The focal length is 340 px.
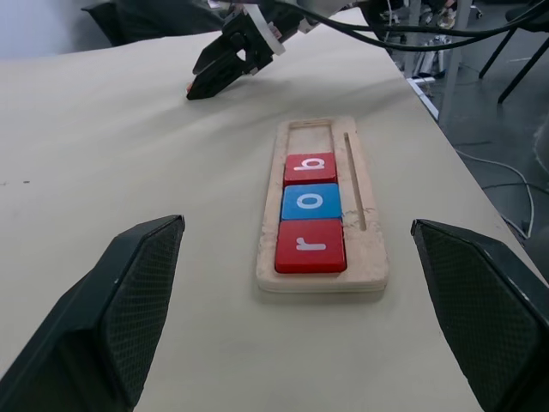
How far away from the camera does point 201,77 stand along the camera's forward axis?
33.3cm

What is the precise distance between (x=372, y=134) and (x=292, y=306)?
0.15 metres

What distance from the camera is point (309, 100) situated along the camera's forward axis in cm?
30.2

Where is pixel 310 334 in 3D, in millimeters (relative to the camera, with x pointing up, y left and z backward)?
(-49, -14, -132)

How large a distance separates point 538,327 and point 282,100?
0.926ft

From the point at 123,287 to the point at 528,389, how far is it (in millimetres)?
77

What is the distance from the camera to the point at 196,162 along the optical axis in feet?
0.81

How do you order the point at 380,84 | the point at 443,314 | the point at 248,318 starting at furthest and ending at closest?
the point at 380,84 → the point at 248,318 → the point at 443,314

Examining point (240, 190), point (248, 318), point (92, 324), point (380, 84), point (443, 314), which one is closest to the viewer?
point (92, 324)

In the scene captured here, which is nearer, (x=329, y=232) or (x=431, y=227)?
(x=431, y=227)

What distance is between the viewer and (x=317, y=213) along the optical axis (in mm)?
168

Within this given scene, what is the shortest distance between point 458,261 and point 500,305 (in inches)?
0.61

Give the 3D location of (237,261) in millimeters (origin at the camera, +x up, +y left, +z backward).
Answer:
(-26, 18, -166)

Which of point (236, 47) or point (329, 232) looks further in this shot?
point (236, 47)

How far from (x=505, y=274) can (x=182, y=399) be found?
102mm

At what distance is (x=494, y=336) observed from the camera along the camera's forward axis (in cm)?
6.6

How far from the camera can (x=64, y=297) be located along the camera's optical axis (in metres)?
0.06

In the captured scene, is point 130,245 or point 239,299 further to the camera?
point 239,299

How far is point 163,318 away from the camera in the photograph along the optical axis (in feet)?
0.28

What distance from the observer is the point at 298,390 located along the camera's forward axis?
11.3 cm

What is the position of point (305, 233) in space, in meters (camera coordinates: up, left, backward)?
(-0.012, -0.015, -0.158)

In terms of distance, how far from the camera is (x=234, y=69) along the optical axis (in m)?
0.33

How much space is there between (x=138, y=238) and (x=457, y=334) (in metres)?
0.08
